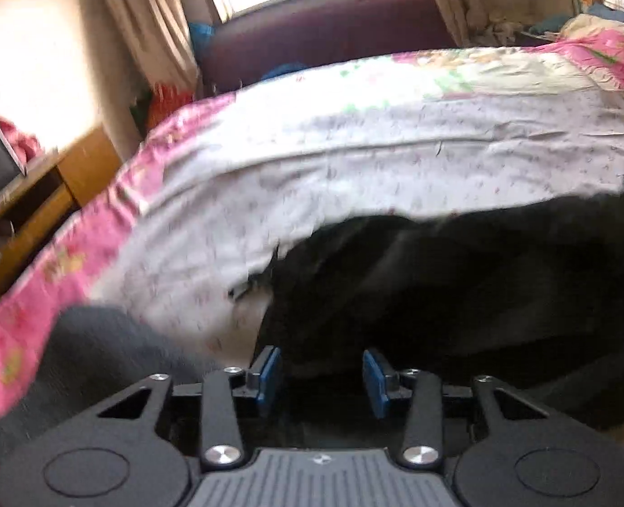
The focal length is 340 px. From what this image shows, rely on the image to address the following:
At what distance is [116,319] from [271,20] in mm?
2179

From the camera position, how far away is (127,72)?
6.374 ft

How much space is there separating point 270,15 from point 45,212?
175.7 cm

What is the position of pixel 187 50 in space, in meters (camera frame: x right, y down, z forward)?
(-0.830, -1.365, 1.847)

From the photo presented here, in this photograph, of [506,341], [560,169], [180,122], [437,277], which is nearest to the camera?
[506,341]

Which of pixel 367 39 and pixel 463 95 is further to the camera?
pixel 367 39

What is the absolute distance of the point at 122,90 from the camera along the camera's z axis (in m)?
1.92

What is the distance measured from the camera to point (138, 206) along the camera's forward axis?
55.4 centimetres

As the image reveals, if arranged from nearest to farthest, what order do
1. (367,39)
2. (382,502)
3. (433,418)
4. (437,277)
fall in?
(382,502), (433,418), (437,277), (367,39)

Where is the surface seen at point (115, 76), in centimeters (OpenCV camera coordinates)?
(-136.5, -125.2, 182.7)

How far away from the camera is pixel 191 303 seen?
29.9cm

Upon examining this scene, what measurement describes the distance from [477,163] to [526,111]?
0.773 feet

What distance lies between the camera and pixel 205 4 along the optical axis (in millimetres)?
1794

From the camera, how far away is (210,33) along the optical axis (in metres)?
1.87

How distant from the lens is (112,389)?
194 millimetres

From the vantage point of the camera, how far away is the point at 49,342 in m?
0.24

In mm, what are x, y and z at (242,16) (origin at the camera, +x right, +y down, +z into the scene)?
(-475, -1614, 1842)

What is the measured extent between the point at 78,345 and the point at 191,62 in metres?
2.23

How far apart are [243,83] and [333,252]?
210.5cm

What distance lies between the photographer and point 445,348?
0.19 m

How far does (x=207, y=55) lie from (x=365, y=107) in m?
1.89
